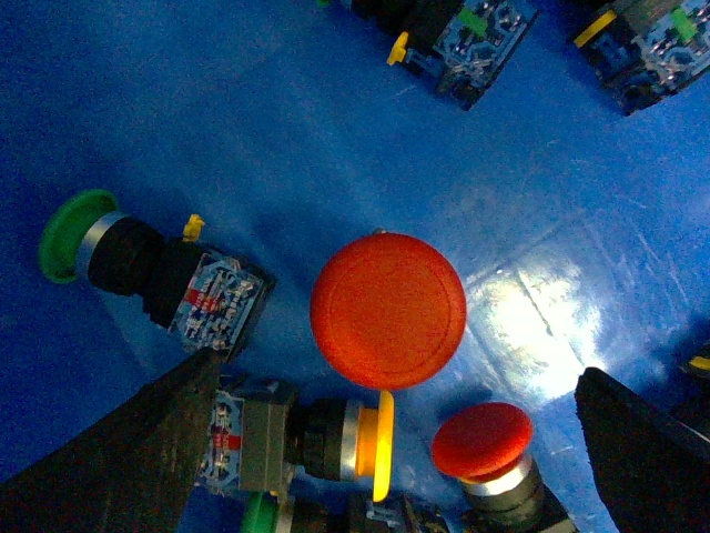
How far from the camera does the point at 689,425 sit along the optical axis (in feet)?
0.548

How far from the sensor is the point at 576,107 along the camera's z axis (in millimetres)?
180

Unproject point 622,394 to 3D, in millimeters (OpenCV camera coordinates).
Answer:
(54, 24, 88)

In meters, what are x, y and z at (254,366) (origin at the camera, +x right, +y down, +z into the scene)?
(-0.041, 0.038, 0.182)

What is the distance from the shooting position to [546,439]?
7.22 inches

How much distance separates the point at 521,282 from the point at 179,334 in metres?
0.135

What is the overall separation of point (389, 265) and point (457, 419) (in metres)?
0.097

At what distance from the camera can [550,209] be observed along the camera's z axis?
182mm

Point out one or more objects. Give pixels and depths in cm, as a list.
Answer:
- yellow button (334,445): 15.4 cm

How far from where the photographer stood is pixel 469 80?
6.46 inches

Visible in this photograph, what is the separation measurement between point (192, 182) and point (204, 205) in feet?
0.036

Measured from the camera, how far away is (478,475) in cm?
15.5

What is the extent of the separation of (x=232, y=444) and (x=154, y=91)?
0.475ft

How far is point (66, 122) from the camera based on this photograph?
0.602ft

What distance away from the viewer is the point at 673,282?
0.592 ft
